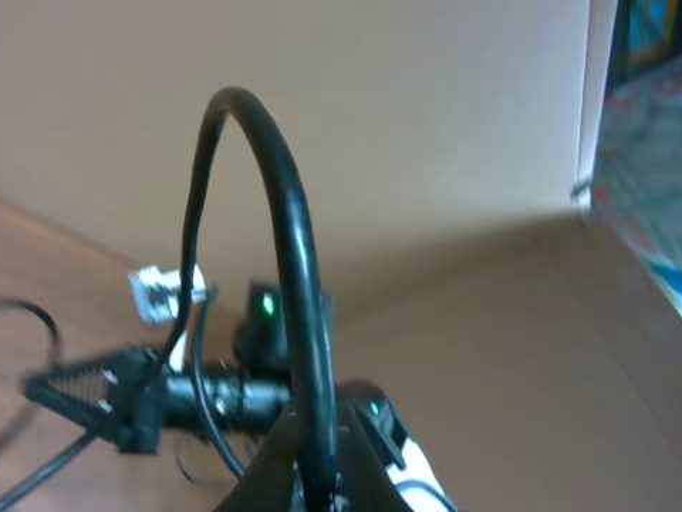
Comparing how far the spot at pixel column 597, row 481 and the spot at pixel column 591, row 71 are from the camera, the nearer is the spot at pixel column 591, row 71.
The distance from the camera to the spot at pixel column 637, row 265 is 95.0 centimetres.
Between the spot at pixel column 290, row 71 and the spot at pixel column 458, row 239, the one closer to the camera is the spot at pixel column 290, row 71.
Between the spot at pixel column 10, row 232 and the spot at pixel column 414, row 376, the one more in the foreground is the spot at pixel column 10, row 232.
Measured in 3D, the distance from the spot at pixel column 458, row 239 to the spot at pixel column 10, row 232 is 77.4 centimetres.
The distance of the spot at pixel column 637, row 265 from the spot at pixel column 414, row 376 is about 51.2 centimetres.
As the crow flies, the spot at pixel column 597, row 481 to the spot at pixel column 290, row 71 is 86.8 centimetres.
